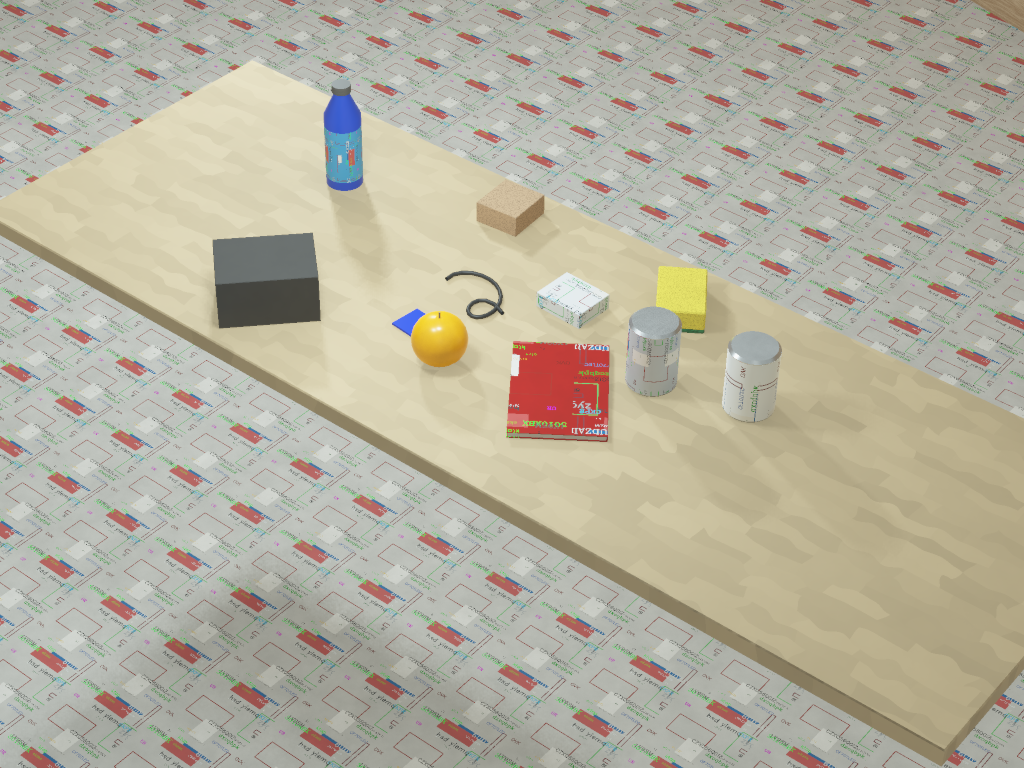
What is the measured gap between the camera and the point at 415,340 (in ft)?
9.782

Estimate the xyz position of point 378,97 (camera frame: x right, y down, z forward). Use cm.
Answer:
(-31.7, -68.0, 498.9)

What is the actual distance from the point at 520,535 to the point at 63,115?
176.0 centimetres

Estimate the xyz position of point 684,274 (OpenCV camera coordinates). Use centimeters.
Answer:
(25.7, -16.3, 313.6)

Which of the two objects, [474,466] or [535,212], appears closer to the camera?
[474,466]

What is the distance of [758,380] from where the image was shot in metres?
2.879

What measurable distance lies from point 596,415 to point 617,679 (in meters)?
0.782

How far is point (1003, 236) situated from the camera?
4.588 metres

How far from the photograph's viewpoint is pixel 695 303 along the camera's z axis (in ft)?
10.107

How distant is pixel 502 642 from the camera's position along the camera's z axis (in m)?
3.618

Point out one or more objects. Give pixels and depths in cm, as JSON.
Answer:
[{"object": "sponge", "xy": [684, 295], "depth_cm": 309.5}]

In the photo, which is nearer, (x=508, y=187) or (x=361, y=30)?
(x=508, y=187)

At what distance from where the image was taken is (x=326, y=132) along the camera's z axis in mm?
3306

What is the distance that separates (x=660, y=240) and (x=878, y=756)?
1.475 meters

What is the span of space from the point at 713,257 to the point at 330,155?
1.387m

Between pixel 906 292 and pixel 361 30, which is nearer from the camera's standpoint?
pixel 906 292

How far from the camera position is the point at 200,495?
153.33 inches

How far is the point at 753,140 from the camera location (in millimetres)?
4871
